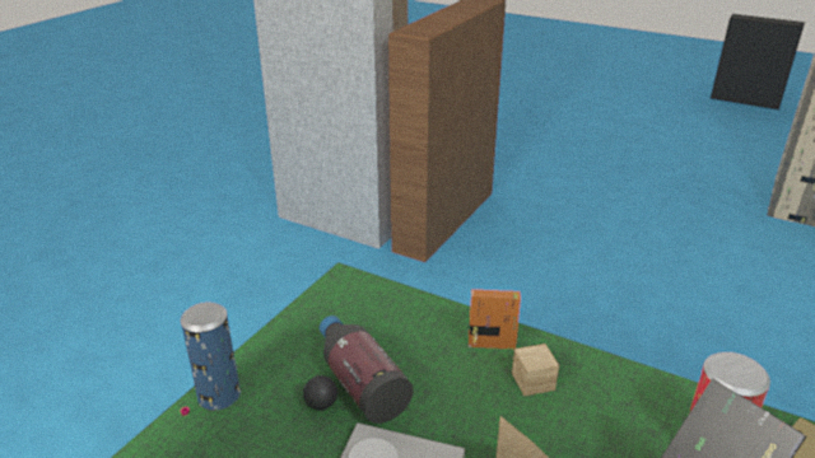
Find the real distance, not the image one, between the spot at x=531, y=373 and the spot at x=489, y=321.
About 10.0 centimeters
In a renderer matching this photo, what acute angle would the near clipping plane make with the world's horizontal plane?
About 59°
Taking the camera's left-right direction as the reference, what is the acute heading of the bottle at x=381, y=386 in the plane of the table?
About 59°
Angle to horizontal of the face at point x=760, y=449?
About 50°
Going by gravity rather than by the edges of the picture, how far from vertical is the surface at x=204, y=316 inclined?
About 90°
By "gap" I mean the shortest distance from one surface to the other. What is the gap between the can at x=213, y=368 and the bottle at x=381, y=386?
About 10.9 centimeters
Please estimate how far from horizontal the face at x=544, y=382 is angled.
About 90°
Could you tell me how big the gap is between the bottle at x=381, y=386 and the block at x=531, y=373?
About 14.3 centimeters
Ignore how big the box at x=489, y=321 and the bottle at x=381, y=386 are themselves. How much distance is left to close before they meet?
About 12.7 centimeters
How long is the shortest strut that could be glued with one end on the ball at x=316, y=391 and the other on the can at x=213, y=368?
About 8.4 centimeters
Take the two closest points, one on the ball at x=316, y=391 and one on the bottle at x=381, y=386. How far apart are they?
About 0.8 centimeters
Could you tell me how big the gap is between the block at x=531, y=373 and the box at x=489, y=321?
About 4.3 centimeters
